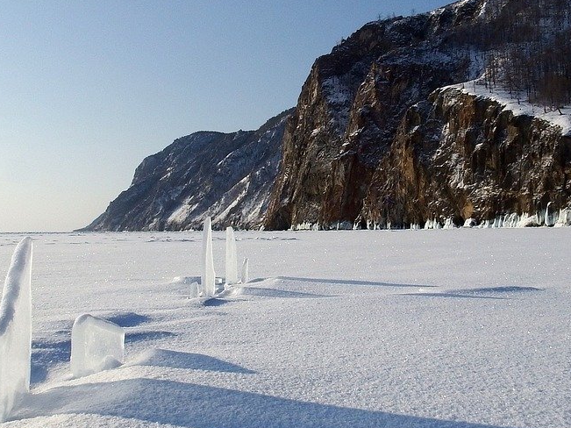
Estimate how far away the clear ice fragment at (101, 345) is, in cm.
214.5
